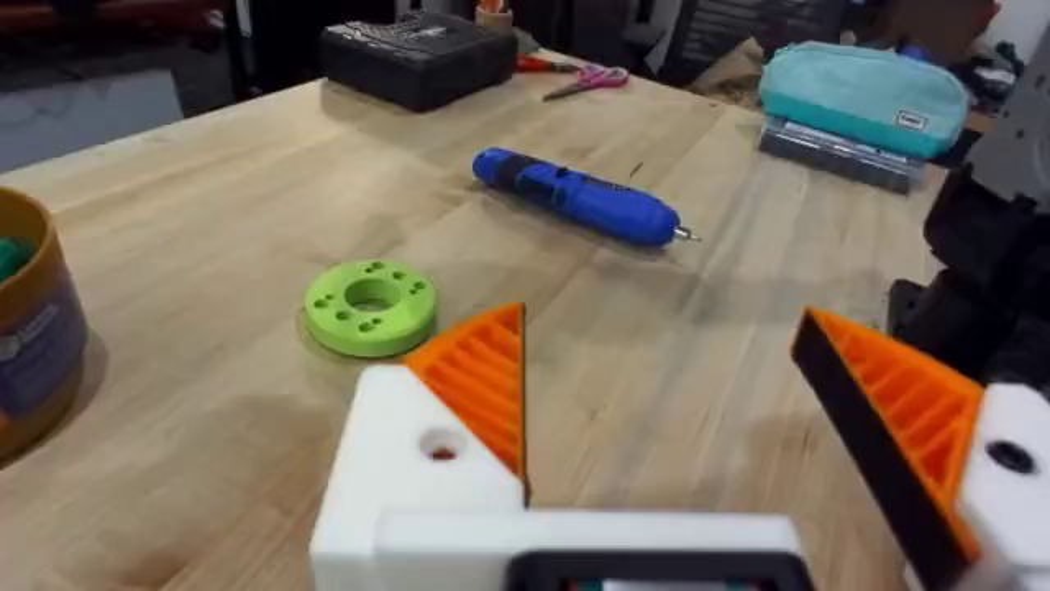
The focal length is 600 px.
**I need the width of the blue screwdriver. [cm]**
4.3

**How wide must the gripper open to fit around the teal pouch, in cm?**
10.9

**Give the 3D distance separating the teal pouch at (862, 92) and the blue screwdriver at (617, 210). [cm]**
43.5

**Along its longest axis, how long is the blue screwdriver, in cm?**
22.9

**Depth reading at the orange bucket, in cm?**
28.2

